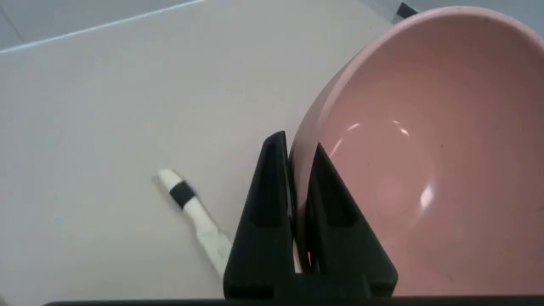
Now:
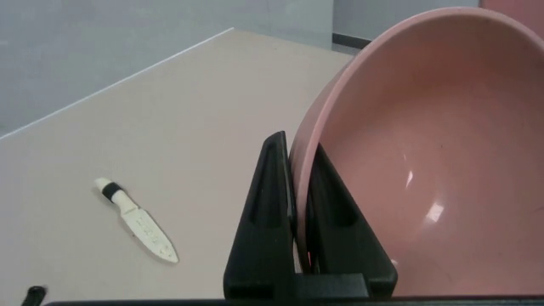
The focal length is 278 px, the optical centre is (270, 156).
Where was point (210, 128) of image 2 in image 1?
[292, 124]
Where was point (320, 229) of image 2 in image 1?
on the gripper
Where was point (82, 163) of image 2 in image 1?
[130, 133]
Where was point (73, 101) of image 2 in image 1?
[107, 20]
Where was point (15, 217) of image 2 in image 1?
[50, 201]
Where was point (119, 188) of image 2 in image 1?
[192, 193]
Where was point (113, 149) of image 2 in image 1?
[170, 121]
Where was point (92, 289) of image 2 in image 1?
out of view
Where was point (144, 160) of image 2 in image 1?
[213, 152]
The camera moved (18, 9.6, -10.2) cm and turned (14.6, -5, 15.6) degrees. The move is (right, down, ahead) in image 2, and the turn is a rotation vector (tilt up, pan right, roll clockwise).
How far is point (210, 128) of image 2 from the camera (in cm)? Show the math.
Same point in image 1: (292, 124)
Lens distortion: small
With the camera's turn undone = (292, 124) rotated by (-14.6, 5, -15.6) degrees = (317, 186)
Shift in x = 317 − 210 = 107 px
Pixels from centre = 317 − 270 = 47 px
Depth = (focal length × move right − pixels from centre × move ahead) ÷ shift = (278 × 18 − 47 × (-10.2)) ÷ 107 = (5004 − (-479.4)) ÷ 107 = 5483.4 ÷ 107 = 51.2 cm
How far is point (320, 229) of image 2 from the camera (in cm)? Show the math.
Same point in image 1: it moves with the camera, so can't triangulate
Estimated depth ≈ 7.3 cm
